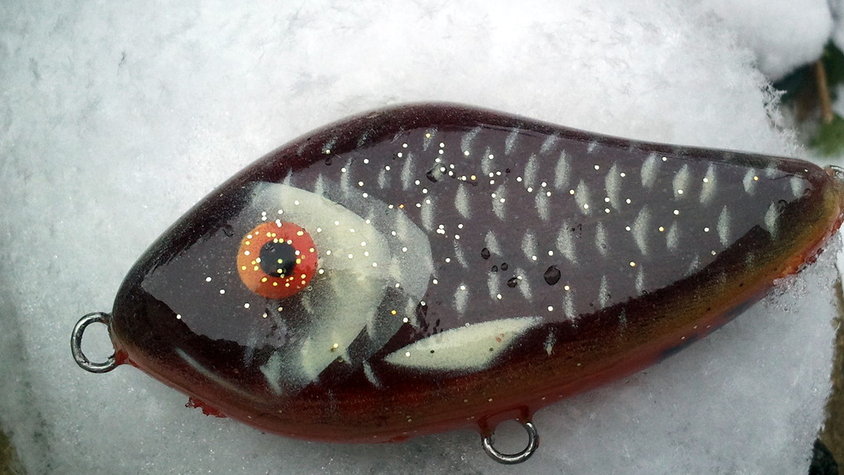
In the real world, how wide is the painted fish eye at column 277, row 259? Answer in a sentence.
Measured across, the painted fish eye at column 277, row 259 comes to 11mm.
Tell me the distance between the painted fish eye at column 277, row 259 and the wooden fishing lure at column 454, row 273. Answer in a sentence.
The real-world distance between the painted fish eye at column 277, row 259 and the wooden fishing lure at column 454, row 273 is approximately 25mm.
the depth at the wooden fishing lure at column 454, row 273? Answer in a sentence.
In this image, the depth of the wooden fishing lure at column 454, row 273 is roughly 178mm.
